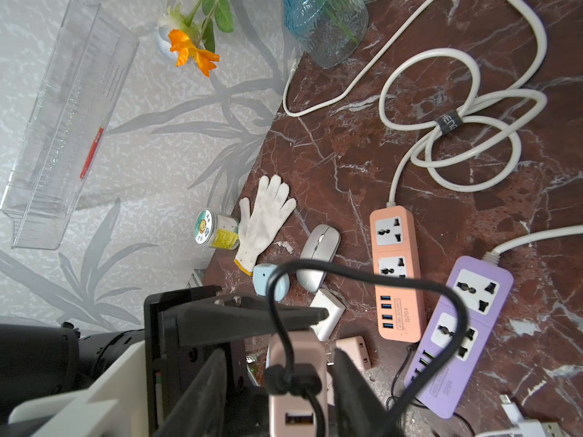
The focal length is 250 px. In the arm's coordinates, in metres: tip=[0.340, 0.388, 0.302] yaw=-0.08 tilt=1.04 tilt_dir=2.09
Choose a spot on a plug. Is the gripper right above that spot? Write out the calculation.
Plug: pixel (291, 377)
Spot straight below the gripper: (310, 354)
Gap right in the image ≈ -0.005 m
Gap up in the image ≈ -0.007 m
Image right, in the arm's axes = (cos(yaw), sin(yaw)) = (cos(-0.08), sin(-0.08)) = (0.997, -0.080)
Image up, in the arm's axes = (-sin(yaw), cos(yaw)) = (0.080, 0.997)
Move = gap right * image right + gap up * image up = -0.005 * (0.997, -0.080) + (-0.007) * (0.080, 0.997) = (-0.006, -0.007) m
Target = tip + move = (0.340, 0.388) + (-0.006, -0.007) = (0.334, 0.381) m
Length of the move = sqrt((-0.006)^2 + (-0.007)^2) = 0.009 m
Lined up (within 0.02 m)? 0.009 < 0.02, so yes
